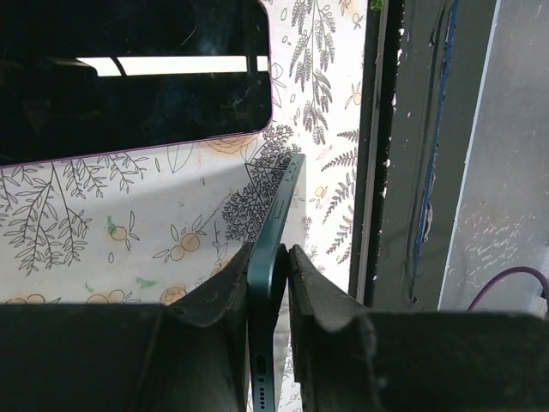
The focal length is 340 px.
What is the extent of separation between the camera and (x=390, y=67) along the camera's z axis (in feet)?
0.838

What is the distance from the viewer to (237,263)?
0.116m

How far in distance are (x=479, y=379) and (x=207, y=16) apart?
0.180 meters

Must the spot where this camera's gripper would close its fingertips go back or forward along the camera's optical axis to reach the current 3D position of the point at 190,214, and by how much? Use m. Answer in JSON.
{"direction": "forward", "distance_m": 0.051}

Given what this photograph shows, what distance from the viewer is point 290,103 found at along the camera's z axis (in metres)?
0.215

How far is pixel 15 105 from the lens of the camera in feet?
0.444

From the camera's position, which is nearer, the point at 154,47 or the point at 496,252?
the point at 154,47

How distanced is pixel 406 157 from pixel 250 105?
0.167 meters

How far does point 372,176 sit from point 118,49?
208 mm

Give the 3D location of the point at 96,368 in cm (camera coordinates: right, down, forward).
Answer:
(-1.7, 1.5, 3.1)

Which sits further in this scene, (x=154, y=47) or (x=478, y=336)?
(x=154, y=47)

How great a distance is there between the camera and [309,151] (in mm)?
235

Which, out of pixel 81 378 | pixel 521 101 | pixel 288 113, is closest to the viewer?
pixel 81 378

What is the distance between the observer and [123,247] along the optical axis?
0.606ft

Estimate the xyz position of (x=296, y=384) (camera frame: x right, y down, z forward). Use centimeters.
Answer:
(1.9, 16.4, 31.1)

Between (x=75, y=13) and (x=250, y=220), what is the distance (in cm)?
14.2

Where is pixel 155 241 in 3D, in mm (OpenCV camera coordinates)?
(-70, 19, 194)

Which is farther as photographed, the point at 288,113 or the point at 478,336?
the point at 288,113

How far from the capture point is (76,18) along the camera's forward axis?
0.137m

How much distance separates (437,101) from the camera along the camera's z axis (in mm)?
293

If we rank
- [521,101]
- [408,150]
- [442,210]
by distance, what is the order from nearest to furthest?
1. [408,150]
2. [442,210]
3. [521,101]

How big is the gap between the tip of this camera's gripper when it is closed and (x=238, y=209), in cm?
7.5

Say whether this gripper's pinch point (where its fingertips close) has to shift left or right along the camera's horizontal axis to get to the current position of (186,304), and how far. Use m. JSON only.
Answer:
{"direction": "left", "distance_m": 0.020}

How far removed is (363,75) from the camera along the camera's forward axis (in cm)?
24.3

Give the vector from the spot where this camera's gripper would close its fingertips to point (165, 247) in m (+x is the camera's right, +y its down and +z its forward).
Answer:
(-0.063, 0.004, 0.049)

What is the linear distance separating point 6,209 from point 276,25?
16.9 cm

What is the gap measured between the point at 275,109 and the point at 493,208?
34.9 cm
